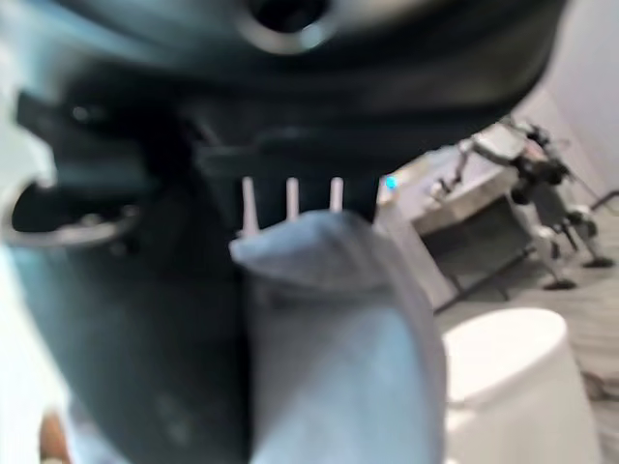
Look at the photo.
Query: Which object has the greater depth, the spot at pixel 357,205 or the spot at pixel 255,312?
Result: spot at pixel 357,205
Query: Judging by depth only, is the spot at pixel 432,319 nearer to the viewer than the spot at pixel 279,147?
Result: no
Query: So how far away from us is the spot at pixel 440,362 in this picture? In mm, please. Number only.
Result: 80
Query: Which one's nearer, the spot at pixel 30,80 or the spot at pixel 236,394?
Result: spot at pixel 30,80
